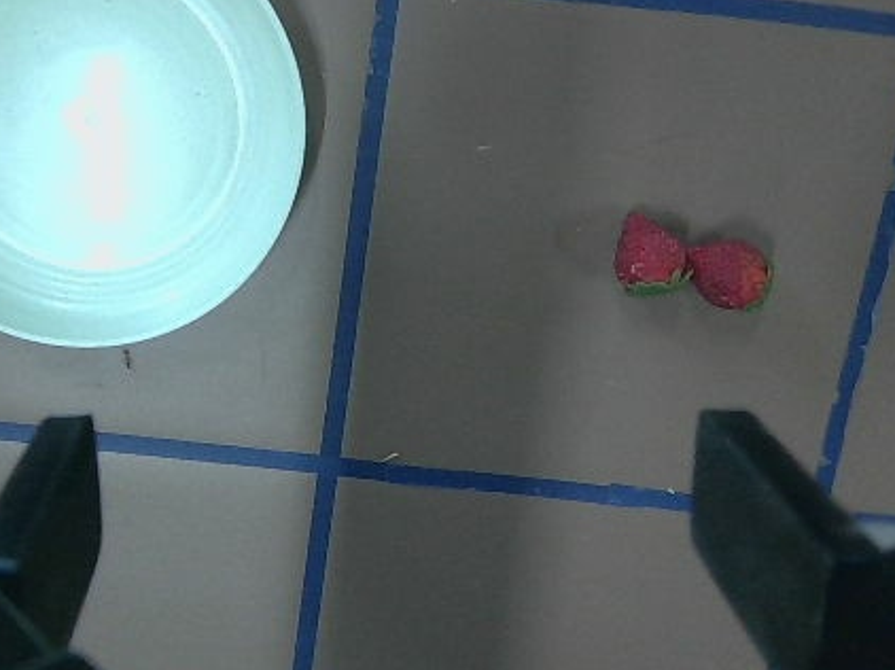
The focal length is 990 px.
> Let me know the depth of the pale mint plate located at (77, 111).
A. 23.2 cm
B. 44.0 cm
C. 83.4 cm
B
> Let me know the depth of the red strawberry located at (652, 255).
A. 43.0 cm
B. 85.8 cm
A
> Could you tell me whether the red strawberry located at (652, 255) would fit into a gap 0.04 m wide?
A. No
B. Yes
B
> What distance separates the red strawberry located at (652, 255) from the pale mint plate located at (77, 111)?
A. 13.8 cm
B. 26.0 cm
B
